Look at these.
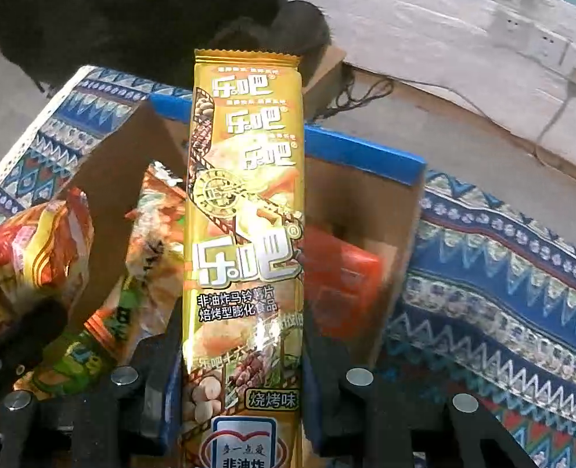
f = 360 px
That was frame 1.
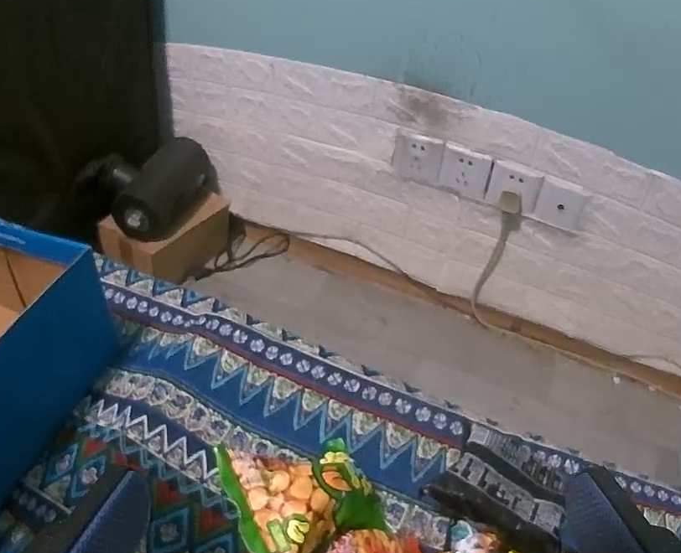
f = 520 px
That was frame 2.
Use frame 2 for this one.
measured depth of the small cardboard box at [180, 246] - 97.9cm
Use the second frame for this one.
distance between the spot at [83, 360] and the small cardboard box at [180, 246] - 62.4cm
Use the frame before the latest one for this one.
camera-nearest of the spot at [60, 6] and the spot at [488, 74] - the spot at [60, 6]
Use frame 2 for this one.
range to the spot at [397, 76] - 79.9cm
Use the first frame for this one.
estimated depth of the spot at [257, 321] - 9.6cm
